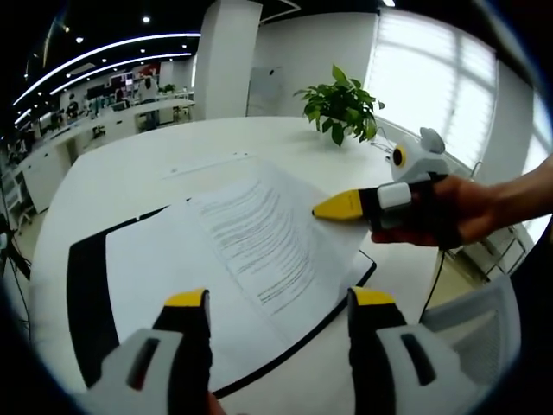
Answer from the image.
<question>What's the camera depth reading for the spot at (180, 75)? Use centimetres. Reply in plain English.</question>
<answer>Somewhere near 480.1 cm.</answer>
<question>What's the camera depth reading for the page at (260, 234)? Use centimetres. Reply in plain English.</question>
<answer>Somewhere near 28.1 cm.</answer>
<question>What's the camera depth reading for the spot at (347, 126)? Use centimetres. Reply in plain English.</question>
<answer>Somewhere near 70.7 cm.</answer>
<question>What's the camera depth reading for the spot at (319, 277)? Use centimetres. Reply in plain English.</question>
<answer>Somewhere near 23.0 cm.</answer>
<question>What's the camera depth reading for the spot at (409, 304)? Use centimetres. Reply in plain English.</question>
<answer>Somewhere near 20.4 cm.</answer>
<question>What's the camera depth reading for the spot at (315, 55)? Use centimetres. Reply in plain English.</question>
<answer>Somewhere near 198.3 cm.</answer>
